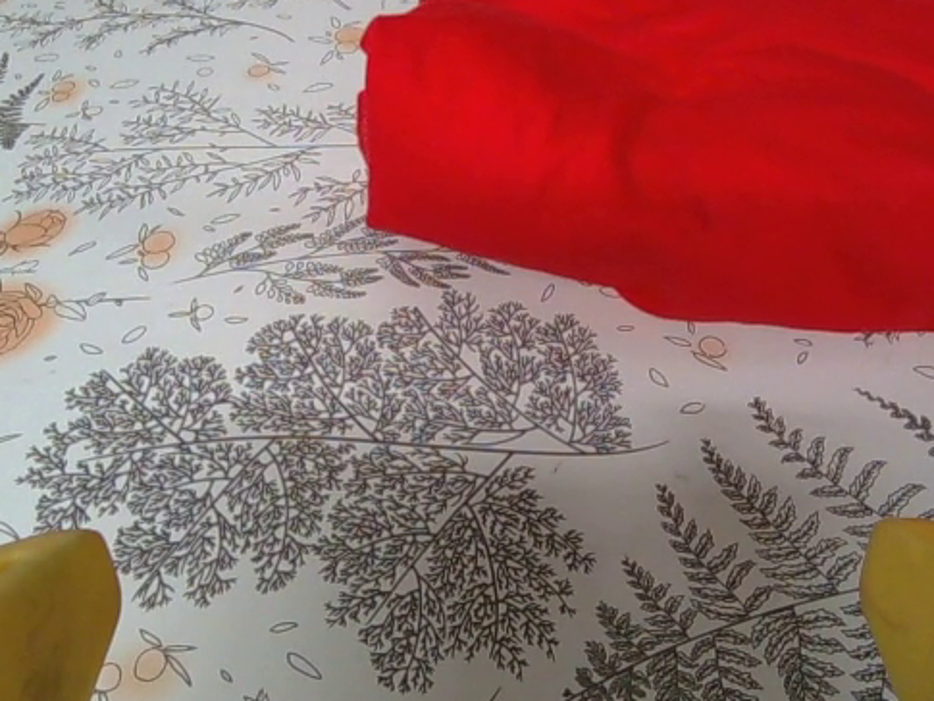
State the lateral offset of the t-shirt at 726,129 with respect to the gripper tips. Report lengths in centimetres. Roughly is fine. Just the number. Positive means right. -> +6
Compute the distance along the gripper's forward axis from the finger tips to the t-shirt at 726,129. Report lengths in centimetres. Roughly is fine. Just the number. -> 12
